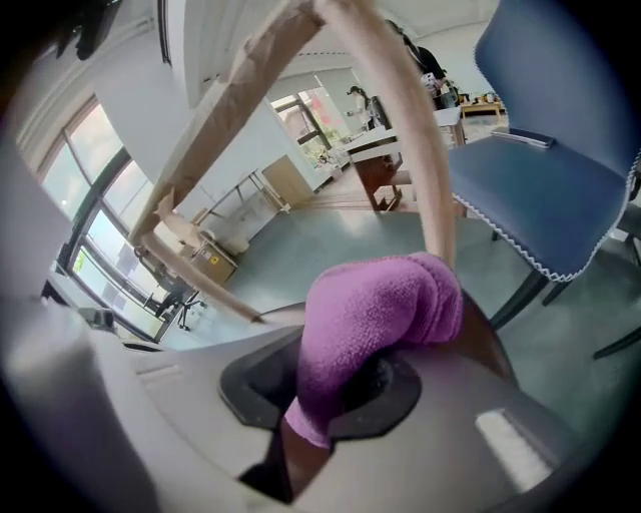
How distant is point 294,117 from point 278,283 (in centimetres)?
346.4

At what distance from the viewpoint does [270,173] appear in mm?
2307

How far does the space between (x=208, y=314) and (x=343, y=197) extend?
2110 millimetres

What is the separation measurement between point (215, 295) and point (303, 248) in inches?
38.16

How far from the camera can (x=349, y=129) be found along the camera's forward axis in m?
3.281

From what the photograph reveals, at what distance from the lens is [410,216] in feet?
2.657

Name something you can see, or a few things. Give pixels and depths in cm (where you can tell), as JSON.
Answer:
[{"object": "backrest post", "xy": [406, 119]}, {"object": "cloth", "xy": [377, 317], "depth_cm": 6.0}]

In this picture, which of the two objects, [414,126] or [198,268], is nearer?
[414,126]

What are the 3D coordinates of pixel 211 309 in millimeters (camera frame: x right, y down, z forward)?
(-1303, 628, 1468)

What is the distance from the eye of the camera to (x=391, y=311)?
6.1cm

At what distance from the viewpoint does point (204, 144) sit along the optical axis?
111 mm

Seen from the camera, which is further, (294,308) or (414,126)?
(294,308)

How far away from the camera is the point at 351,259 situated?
84.1 cm

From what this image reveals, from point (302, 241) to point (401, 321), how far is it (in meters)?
1.241

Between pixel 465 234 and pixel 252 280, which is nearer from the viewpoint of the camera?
pixel 465 234

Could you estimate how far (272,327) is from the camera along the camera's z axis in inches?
8.87

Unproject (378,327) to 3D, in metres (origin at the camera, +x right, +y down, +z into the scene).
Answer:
(0.023, 0.030, 0.059)

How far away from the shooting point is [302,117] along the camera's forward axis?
2637 millimetres
